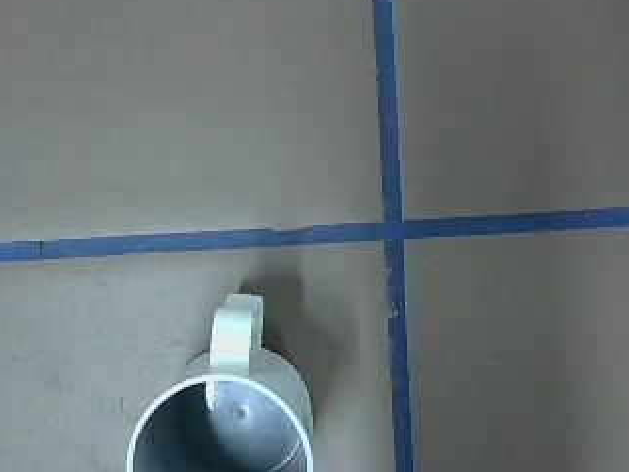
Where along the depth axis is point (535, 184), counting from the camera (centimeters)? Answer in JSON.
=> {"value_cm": 48.6}
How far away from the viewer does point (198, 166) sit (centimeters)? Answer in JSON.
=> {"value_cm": 48.7}
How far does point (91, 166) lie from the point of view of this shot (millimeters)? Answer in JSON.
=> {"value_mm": 487}
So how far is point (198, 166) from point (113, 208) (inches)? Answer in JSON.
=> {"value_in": 2.0}
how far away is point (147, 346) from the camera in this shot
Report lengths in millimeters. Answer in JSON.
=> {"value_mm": 495}
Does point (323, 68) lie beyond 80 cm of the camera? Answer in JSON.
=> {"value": false}
